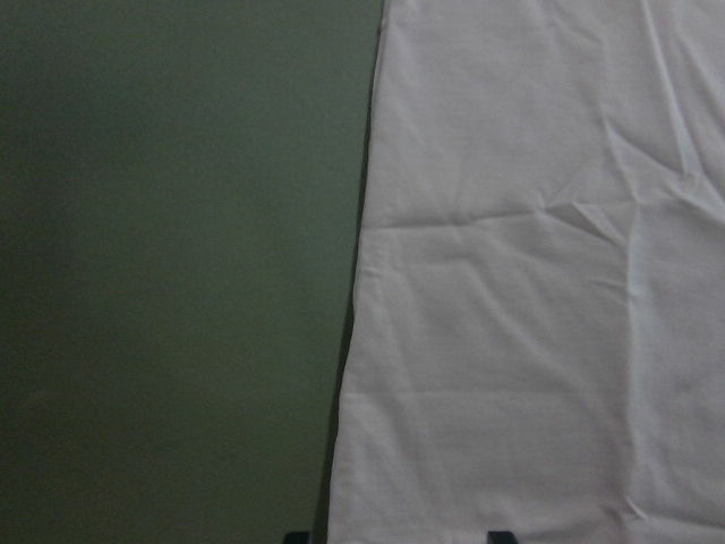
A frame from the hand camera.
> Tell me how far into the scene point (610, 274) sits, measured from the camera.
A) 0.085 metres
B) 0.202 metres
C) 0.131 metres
B
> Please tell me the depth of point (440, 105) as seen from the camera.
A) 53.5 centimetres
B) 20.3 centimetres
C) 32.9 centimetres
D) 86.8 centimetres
B
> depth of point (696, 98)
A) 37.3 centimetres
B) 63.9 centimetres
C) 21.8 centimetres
C
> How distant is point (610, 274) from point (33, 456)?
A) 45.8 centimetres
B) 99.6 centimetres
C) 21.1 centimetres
C
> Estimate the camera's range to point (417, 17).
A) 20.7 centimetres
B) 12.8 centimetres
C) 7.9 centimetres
A
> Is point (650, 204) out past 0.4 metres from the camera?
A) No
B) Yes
A
